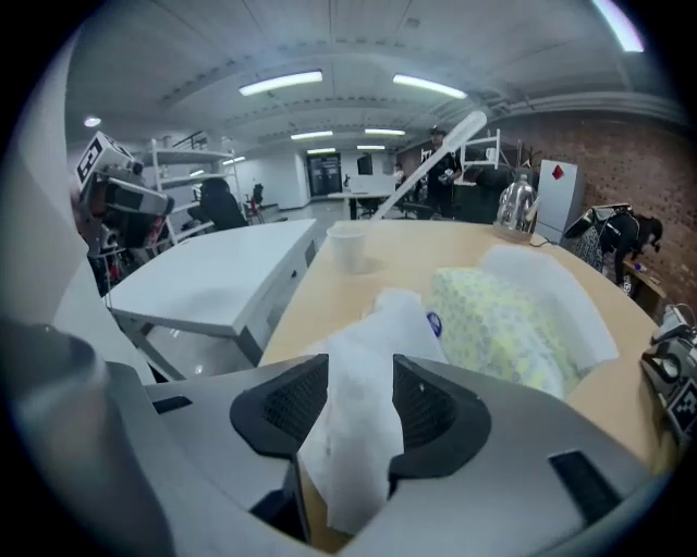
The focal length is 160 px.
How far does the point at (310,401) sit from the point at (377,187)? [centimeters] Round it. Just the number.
242

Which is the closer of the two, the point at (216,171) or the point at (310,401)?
point at (310,401)

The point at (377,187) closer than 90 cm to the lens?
no

